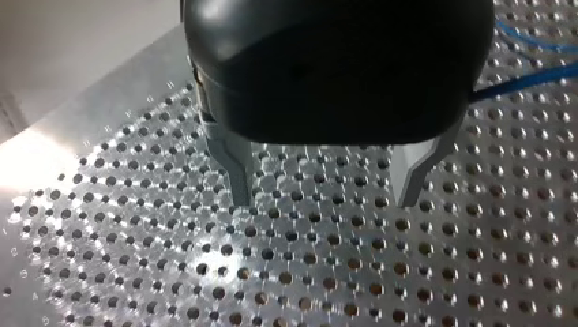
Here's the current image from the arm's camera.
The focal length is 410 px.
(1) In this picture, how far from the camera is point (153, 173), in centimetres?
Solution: 30.9 cm
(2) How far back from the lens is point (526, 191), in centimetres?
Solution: 26.3 cm
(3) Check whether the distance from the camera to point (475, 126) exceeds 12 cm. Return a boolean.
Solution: True
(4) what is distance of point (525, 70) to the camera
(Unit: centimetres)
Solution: 29.3 cm
